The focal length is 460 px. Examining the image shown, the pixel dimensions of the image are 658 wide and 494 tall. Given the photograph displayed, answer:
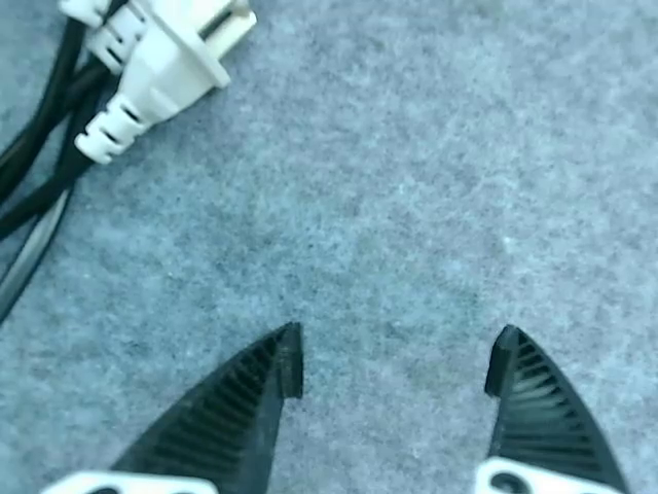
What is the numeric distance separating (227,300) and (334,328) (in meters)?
0.029

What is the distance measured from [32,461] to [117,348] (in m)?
0.036

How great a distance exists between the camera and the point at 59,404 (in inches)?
4.60

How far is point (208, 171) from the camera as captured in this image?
0.393 feet

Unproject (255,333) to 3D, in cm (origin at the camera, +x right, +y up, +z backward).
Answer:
(-2.2, -2.2, -12.0)

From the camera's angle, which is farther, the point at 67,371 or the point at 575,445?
the point at 67,371

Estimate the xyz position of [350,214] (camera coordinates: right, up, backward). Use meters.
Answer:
(0.003, 0.009, -0.122)

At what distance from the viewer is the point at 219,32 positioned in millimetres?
112

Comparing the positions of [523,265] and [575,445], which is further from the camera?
[523,265]

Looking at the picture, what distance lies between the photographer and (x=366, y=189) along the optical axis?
122mm

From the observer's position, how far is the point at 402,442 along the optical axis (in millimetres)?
123

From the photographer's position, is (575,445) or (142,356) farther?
(142,356)

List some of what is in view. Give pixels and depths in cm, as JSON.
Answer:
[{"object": "loose plugs", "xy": [163, 63], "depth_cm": 10.1}]

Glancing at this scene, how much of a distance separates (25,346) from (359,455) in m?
0.089

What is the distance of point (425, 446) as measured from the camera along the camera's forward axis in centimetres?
12.4

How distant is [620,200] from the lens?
0.128 meters

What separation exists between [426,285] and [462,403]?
33mm

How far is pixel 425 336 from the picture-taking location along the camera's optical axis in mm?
124
